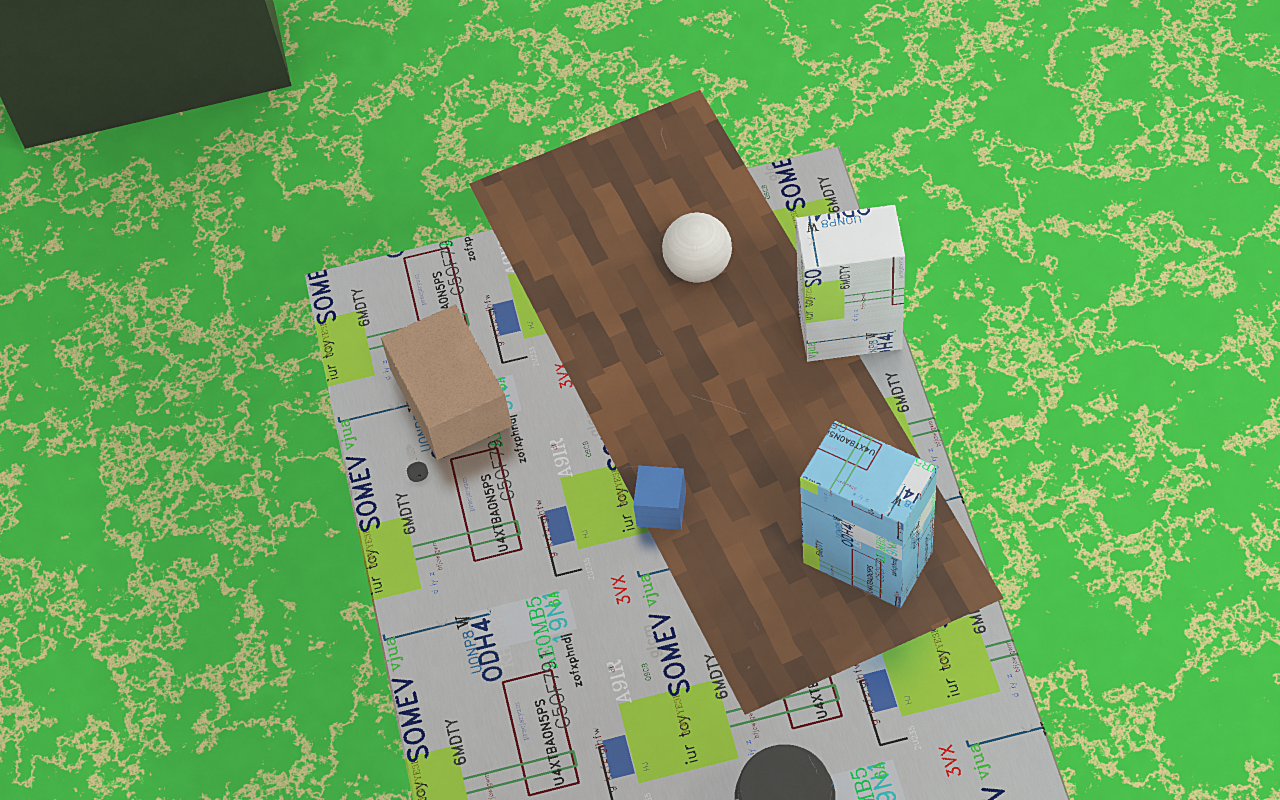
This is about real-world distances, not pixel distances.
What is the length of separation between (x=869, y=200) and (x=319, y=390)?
0.79 meters

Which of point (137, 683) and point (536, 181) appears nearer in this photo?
point (536, 181)

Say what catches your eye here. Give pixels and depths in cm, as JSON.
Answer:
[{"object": "key", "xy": [415, 466], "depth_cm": 234.7}]

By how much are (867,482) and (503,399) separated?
1.245 ft

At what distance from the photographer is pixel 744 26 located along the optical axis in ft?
11.86

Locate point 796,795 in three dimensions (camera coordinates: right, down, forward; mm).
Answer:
(126, 318, 2025)

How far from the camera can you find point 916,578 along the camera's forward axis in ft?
7.38

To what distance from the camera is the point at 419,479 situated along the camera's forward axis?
7.675 ft

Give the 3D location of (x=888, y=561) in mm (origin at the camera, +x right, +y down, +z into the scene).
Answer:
(214, 139, 2174)

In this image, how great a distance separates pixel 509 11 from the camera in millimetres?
3661

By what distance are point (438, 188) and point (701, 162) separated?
1.06m

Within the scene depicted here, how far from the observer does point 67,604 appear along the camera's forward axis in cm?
321.4

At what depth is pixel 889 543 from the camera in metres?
2.15

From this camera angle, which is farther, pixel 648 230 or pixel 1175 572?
pixel 1175 572

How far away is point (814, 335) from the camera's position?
2339 millimetres

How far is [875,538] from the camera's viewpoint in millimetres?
2152

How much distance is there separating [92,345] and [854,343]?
1416mm

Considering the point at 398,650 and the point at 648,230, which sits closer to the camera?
the point at 398,650
